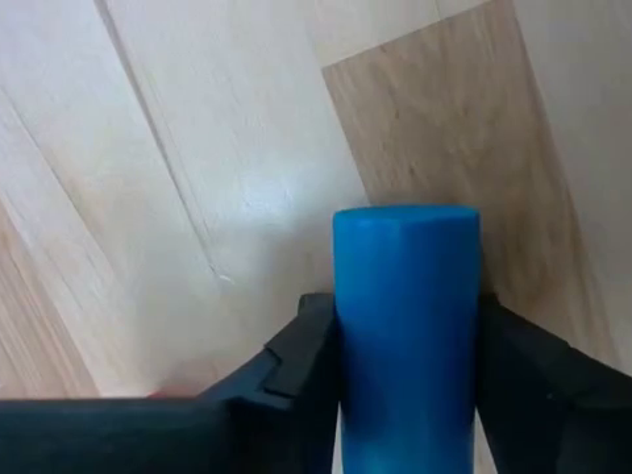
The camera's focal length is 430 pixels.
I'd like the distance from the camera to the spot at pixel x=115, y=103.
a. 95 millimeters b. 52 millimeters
a
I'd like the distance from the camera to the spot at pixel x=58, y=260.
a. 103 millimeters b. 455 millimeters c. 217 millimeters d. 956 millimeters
a
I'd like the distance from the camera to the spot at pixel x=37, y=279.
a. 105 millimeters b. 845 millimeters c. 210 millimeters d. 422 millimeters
a
